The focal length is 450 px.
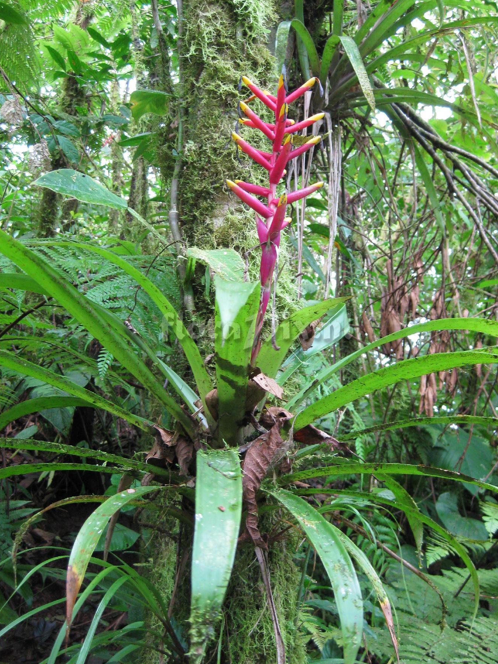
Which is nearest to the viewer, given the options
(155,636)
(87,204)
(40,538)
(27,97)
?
(155,636)

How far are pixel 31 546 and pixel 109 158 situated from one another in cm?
260

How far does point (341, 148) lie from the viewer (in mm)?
1799

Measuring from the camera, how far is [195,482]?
82 cm

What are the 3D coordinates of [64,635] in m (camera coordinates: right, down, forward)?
(-0.30, 0.49, 0.74)

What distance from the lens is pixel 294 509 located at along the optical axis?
0.71m

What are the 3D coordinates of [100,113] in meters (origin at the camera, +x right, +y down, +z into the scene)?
(-0.85, -1.25, 2.62)

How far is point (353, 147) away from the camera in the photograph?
6.76 feet

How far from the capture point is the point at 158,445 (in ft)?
2.82

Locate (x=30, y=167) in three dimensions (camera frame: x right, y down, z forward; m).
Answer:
(-0.77, -0.58, 1.62)

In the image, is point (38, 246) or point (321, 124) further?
point (321, 124)

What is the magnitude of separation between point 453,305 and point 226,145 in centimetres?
127

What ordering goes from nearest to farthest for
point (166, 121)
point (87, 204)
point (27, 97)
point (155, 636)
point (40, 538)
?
point (155, 636)
point (166, 121)
point (40, 538)
point (27, 97)
point (87, 204)

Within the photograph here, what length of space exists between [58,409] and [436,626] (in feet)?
4.71

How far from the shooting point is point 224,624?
867 mm

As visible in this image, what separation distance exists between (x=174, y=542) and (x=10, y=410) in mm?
462

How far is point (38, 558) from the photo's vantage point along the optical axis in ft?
5.43

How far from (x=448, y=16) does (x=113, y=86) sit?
2.01m

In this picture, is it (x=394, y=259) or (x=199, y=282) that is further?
(x=394, y=259)

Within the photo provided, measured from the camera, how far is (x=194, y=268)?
111cm

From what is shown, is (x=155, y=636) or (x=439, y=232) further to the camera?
(x=439, y=232)

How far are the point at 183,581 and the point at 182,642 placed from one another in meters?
0.11

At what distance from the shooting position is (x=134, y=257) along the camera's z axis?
1096 millimetres
